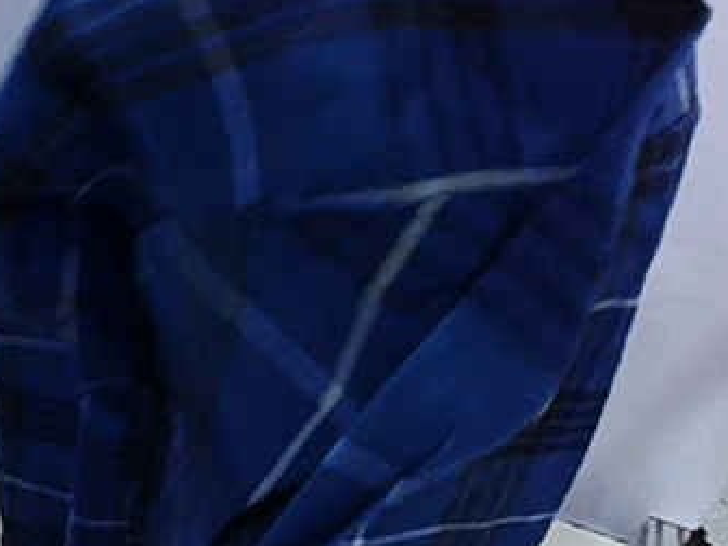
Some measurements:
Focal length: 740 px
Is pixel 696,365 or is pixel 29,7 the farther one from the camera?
pixel 696,365
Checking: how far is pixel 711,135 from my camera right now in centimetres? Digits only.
68.8
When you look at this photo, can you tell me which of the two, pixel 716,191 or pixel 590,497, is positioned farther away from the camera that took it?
pixel 590,497
